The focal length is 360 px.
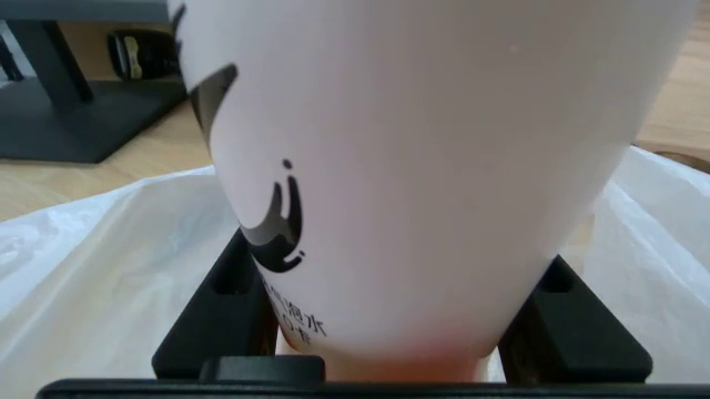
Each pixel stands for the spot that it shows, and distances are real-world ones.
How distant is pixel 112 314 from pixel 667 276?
0.19 m

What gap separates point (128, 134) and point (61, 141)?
0.06m

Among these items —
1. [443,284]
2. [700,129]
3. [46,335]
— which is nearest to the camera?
[443,284]

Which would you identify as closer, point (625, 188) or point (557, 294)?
point (557, 294)

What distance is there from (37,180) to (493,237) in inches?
14.60

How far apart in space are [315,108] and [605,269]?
13.3 centimetres

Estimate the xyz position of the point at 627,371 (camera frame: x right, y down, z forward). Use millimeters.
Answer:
(48, 31, 64)

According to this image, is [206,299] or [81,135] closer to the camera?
[206,299]

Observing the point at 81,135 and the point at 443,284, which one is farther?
the point at 81,135

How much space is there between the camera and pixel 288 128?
1.88 inches

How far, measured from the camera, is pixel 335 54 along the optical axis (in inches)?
1.61

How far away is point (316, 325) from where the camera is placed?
71 mm

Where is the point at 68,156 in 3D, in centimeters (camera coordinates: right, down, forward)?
(-24.6, -3.5, 30.9)

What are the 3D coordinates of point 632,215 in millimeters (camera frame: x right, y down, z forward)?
(107, 7, 138)

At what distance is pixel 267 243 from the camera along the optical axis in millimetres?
64

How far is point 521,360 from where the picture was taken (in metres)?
0.08

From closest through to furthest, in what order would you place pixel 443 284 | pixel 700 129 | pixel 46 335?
pixel 443 284
pixel 46 335
pixel 700 129

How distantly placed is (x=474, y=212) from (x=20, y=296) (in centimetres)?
12.8

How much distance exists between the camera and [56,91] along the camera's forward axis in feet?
1.25

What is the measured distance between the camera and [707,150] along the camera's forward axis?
1.039 ft

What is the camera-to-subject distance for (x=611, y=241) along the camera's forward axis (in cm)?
13.4

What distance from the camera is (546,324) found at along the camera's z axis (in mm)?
72
